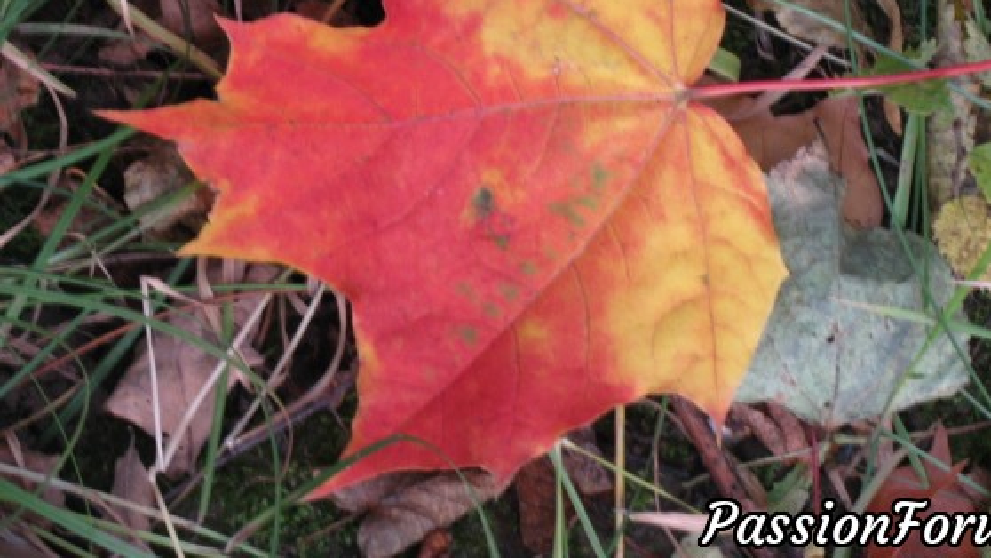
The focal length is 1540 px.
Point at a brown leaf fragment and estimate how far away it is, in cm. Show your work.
Position in the image: (805, 132)
Endpoints: (721, 100), (883, 199)
Size in the image = sqrt((883 - 721)^2 + (199 - 100)^2) = 190 px
Actual size ≈ 3.7 cm
Depth = focal length * actual size / size in the image = 1540 * 3.7 / 190 = 30.0 cm
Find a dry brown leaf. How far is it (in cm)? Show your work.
Position in the image: (183, 374)
Endpoints: (150, 434), (249, 265)
Size in the image = sqrt((249 - 150)^2 + (434 - 265)^2) = 196 px
Actual size ≈ 3.7 cm
Depth = focal length * actual size / size in the image = 1540 * 3.7 / 196 = 29.1 cm
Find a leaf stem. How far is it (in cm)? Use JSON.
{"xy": [899, 79], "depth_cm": 27.4}
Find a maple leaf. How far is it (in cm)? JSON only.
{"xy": [503, 121], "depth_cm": 25.9}
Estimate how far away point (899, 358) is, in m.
0.302
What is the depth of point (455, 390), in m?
0.258
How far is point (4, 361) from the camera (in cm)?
29.1
